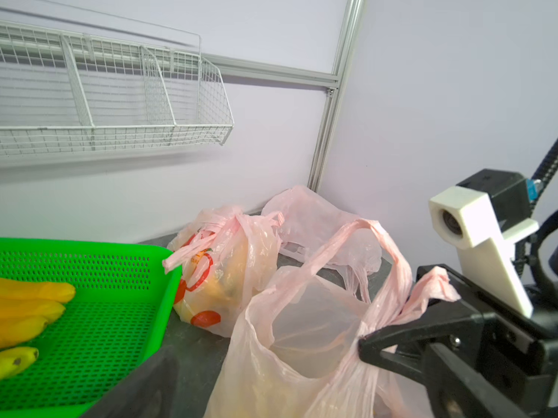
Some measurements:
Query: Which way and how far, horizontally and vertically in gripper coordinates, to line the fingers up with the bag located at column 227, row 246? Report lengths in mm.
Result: It's 127mm left and 164mm down.
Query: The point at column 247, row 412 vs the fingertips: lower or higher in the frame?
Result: In the frame, the point at column 247, row 412 appears lower than the fingertips.
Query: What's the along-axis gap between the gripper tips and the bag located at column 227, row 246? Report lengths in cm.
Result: Approx. 33.2cm.
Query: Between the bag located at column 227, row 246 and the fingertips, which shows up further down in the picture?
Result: In the picture, the fingertips appear further down.
